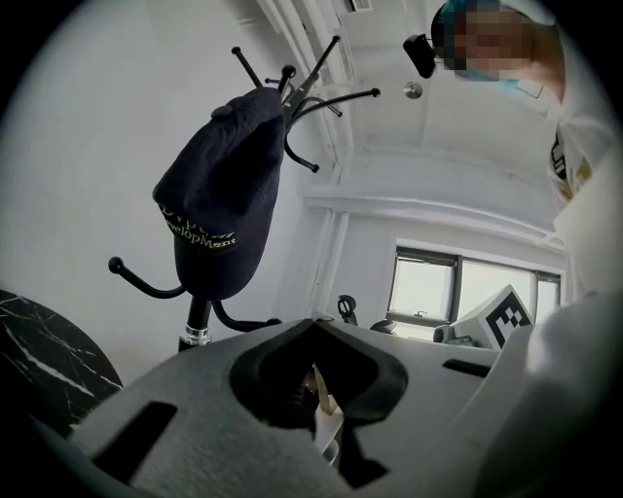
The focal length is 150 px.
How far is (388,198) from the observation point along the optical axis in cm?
129.4

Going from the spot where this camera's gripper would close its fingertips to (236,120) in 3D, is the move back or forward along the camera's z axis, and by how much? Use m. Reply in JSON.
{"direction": "back", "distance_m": 0.030}

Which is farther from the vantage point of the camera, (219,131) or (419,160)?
(419,160)

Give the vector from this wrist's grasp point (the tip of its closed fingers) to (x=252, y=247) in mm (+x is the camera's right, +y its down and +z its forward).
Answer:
(-79, -54, 58)

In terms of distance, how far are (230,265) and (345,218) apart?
1681 millimetres

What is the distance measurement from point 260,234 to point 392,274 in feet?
5.517

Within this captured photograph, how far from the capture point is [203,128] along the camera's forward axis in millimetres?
69

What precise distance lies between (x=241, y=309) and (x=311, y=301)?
72.5cm

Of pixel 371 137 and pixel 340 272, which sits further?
pixel 371 137

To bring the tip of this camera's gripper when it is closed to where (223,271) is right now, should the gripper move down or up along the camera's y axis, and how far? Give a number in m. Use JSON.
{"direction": "up", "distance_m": 0.027}

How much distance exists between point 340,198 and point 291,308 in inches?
52.86

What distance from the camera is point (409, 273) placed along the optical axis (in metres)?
1.733

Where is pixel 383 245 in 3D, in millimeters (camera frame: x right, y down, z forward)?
(827, -28, 1615)

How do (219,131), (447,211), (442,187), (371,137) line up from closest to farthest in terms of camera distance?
(219,131)
(447,211)
(442,187)
(371,137)

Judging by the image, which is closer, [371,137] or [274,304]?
[274,304]

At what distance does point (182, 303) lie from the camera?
603 millimetres

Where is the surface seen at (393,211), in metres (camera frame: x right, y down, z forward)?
(0.854, -0.383, 1.400)

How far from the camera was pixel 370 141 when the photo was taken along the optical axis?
6.287 feet

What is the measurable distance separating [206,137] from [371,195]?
4.911 ft

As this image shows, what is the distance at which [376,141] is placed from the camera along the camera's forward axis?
6.220ft

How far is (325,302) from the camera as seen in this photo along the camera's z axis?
1.493m

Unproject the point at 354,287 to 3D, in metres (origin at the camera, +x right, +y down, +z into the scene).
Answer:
(0.470, 0.436, 1.554)

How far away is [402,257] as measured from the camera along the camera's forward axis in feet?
5.734

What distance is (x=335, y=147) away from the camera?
1699 mm

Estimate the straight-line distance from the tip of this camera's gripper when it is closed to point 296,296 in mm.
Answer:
1537

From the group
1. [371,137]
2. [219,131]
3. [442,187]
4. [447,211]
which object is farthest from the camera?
[371,137]

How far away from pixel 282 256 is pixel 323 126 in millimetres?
1538
